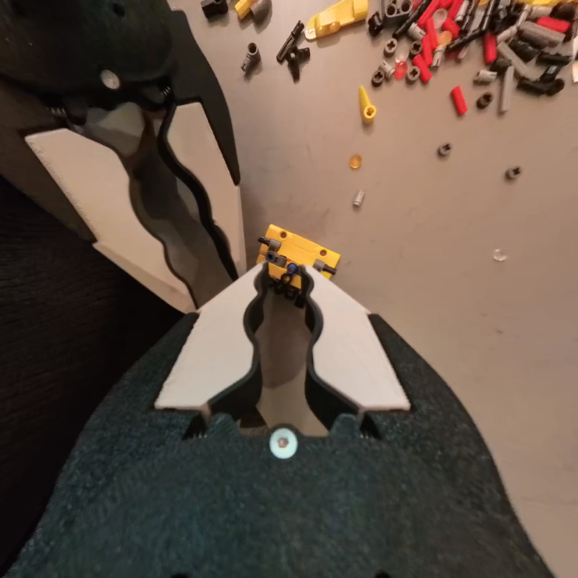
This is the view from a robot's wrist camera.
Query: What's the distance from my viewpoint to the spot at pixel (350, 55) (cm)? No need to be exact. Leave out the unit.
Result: 16
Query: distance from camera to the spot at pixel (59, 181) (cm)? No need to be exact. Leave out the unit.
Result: 9
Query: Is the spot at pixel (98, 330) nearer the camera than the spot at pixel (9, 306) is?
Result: no
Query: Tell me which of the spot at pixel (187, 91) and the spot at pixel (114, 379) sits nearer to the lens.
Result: spot at pixel (187, 91)
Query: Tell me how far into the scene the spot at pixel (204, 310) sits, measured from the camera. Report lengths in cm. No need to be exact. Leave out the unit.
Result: 10
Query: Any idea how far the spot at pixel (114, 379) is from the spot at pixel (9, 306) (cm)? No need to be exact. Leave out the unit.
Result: 7
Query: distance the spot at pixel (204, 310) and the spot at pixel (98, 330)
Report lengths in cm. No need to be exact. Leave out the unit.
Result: 12
